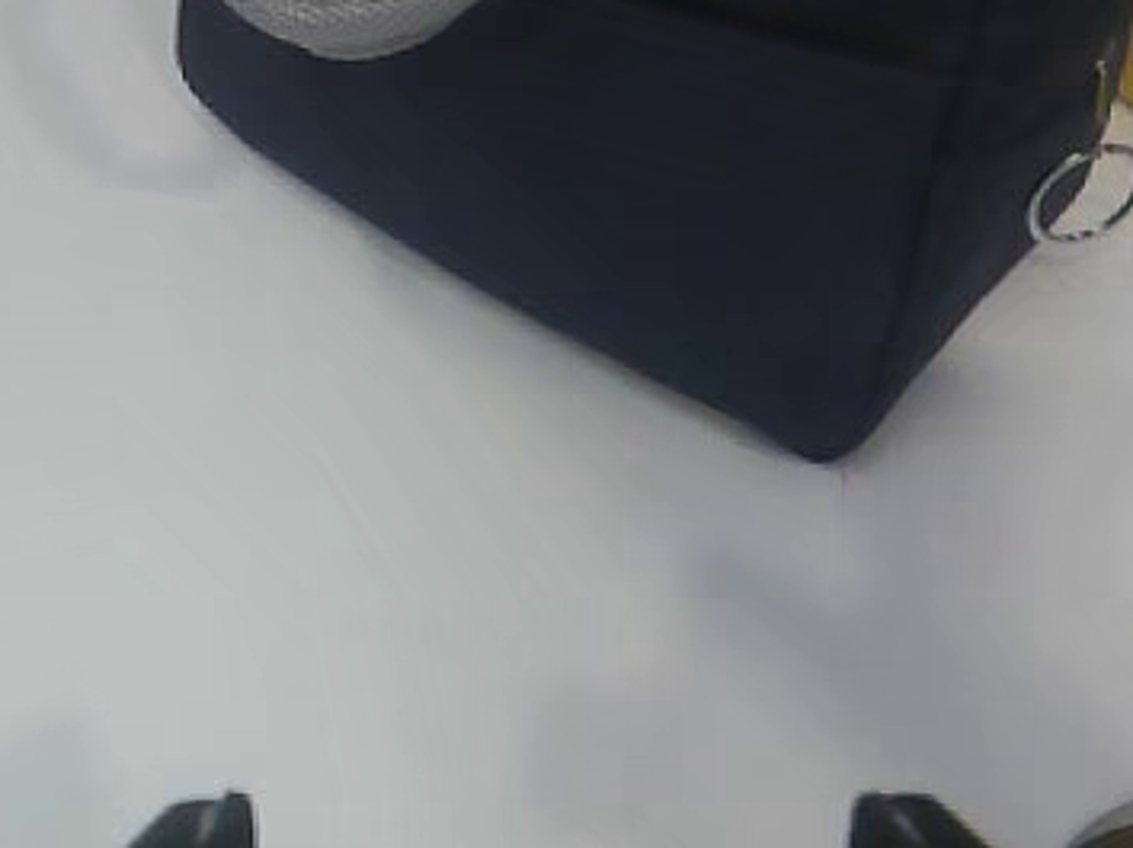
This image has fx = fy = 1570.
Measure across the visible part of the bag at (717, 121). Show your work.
Physical size: about 21.6 cm
Endpoints: (216, 121), (1105, 121)
Apparent size = 1105 - 216 = 889 px
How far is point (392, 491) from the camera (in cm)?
34.7
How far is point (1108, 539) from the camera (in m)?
0.356
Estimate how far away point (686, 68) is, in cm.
29.8
